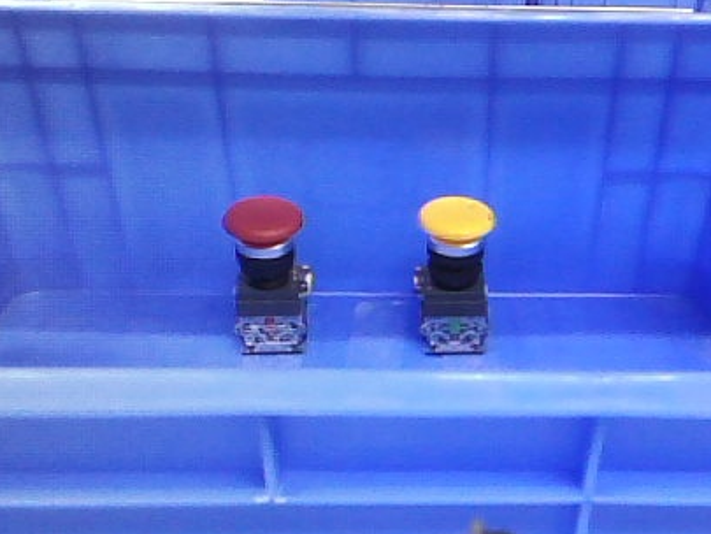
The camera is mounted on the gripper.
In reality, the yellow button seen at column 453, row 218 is three centimetres wide.
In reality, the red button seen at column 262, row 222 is four centimetres wide.
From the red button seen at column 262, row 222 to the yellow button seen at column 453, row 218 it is nine centimetres.
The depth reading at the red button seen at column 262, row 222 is thirty-nine centimetres.
